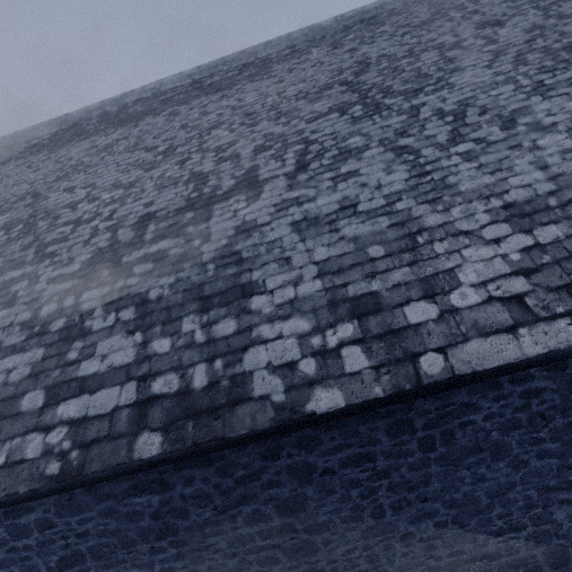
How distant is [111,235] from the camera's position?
6.51 m

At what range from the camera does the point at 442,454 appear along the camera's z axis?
403 centimetres

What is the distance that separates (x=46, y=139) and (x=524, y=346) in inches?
454

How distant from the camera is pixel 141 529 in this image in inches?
180

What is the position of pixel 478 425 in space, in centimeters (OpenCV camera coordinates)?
(211, 151, 391)

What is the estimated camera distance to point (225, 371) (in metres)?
4.38

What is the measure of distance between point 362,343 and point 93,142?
8.54 meters

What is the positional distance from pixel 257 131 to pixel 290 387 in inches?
204

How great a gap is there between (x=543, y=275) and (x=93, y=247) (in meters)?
6.76

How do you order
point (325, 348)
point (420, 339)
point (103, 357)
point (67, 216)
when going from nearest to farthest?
point (420, 339)
point (325, 348)
point (103, 357)
point (67, 216)

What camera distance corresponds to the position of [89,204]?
732cm

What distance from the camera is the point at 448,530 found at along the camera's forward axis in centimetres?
425

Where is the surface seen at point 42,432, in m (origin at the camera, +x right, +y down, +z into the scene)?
(-2.94, 1.76, 4.67)

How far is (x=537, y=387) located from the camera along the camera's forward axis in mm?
3758

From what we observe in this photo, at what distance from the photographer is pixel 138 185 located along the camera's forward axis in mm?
7197

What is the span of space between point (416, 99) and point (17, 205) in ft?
28.3

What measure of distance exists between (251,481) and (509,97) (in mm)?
6660

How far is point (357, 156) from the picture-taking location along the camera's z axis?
5711 mm

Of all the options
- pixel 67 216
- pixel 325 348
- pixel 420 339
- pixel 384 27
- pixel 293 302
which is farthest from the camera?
pixel 384 27

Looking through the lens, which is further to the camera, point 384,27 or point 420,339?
point 384,27

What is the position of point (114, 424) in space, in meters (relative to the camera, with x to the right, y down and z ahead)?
(-1.99, 1.60, 4.43)

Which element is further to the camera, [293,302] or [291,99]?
[291,99]
